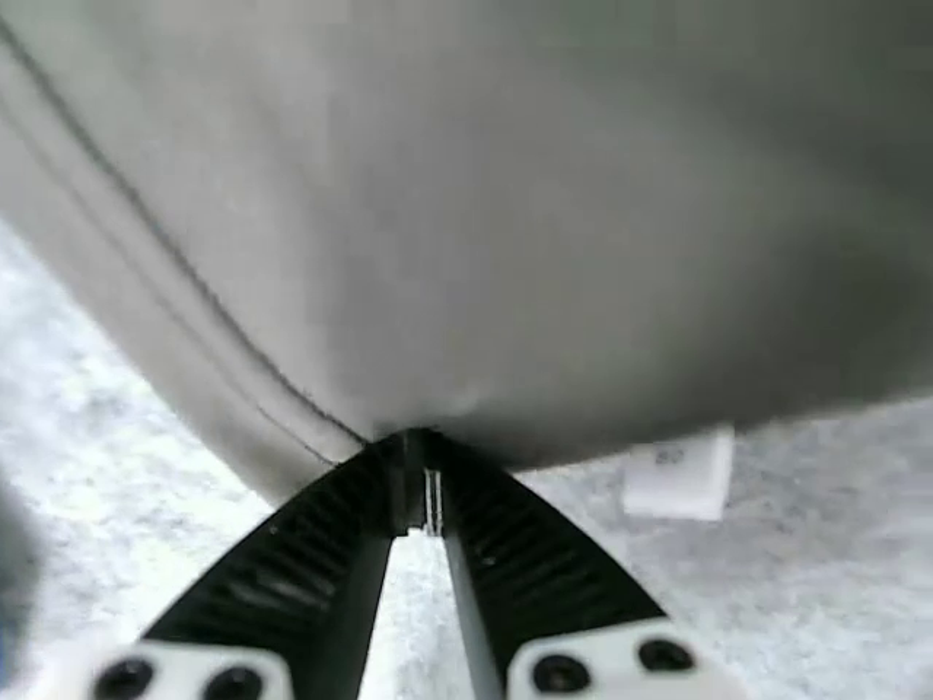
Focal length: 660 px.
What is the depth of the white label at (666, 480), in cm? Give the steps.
Real size ≈ 2.3 cm
Edge pixels: (619, 487), (731, 472)
Apparent size = √((731 − 619)² + (487 − 472)²) = 113 px
Distance from the camera = focal length × real size / apparent size = 660 × 2.3 / 113 = 13.4 cm
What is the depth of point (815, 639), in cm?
17.0
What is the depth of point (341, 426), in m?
0.165
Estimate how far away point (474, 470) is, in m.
0.151
